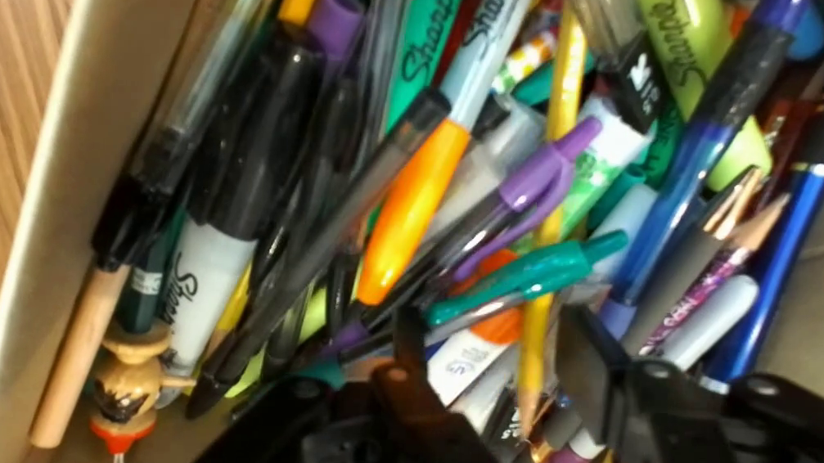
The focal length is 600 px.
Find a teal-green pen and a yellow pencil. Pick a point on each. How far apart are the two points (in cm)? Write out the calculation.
Teal-green pen: at (417, 69), depth ≈ 14.1 cm
Yellow pencil: at (570, 57), depth ≈ 14.7 cm
Gap in the image plane ≈ 3.8 cm
Depth gap = 14.7 − 14.1 = 0.6 cm
Straight-line distance = √(gap in the image plane² + depth gap²) = √(3.8² + 0.6²) = 3.8 cm
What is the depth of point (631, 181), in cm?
16.8
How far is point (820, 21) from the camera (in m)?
0.169
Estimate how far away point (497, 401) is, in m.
0.205
